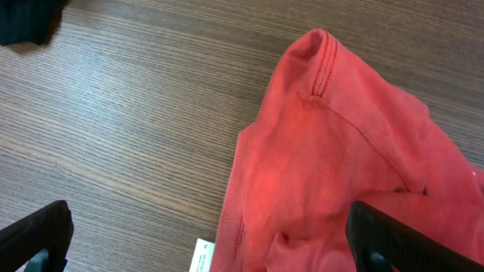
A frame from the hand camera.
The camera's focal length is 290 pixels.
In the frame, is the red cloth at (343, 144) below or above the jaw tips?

above

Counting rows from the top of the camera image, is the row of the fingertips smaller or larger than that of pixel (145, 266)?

smaller

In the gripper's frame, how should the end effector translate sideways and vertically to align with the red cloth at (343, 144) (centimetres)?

9 cm to the right, 4 cm down

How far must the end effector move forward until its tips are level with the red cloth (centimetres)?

~10 cm

